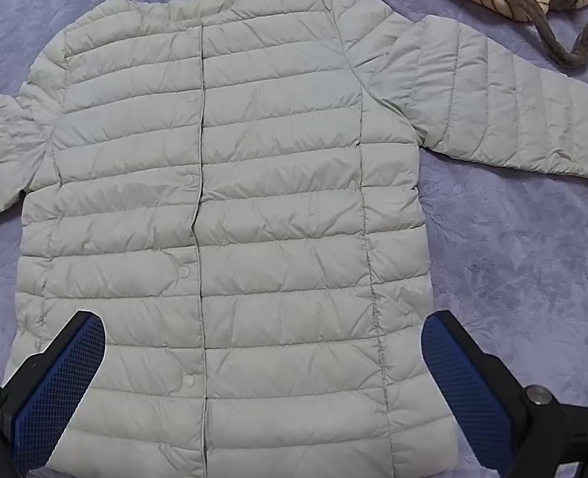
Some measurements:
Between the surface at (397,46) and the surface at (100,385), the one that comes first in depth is the surface at (100,385).
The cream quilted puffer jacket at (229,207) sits 32.6 centimetres from the camera.
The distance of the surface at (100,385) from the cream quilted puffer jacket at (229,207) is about 20.5 centimetres.
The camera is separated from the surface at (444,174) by 34.1 centimetres.
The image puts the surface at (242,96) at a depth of 35.9 centimetres.
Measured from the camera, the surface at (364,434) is 27.1 centimetres away.
